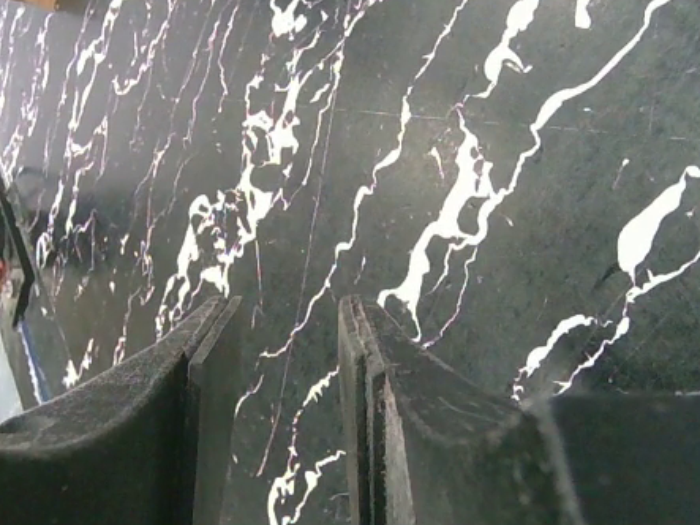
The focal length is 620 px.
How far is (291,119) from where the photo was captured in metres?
0.269

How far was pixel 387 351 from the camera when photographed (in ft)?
0.342

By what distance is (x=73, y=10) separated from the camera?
46.6 centimetres

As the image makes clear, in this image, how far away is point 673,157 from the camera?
0.158 metres

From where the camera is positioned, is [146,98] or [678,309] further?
[146,98]

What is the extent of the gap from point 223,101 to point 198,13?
0.059 m

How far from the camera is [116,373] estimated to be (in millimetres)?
93

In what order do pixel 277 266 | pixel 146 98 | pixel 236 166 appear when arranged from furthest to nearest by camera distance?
1. pixel 146 98
2. pixel 236 166
3. pixel 277 266

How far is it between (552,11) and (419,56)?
50mm

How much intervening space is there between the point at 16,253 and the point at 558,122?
539mm

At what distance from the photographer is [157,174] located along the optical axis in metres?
0.362

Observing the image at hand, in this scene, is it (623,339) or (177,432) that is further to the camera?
(623,339)

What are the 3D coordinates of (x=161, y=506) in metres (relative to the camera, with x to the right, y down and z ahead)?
(-0.026, 0.034, 0.086)

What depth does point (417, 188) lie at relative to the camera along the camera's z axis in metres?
0.218

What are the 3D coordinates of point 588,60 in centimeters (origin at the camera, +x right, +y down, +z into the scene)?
(6.6, -5.6, 17.3)

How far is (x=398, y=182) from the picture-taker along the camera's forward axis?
0.736ft

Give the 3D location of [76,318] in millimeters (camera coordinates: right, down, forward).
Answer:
(-206, 42, 459)

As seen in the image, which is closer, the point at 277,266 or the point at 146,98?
the point at 277,266

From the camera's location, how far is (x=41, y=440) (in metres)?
0.061

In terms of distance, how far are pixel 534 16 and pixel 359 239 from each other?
9.9 centimetres

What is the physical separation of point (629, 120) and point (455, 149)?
0.184ft

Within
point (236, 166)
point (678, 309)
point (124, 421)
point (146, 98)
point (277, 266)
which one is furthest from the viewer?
point (146, 98)
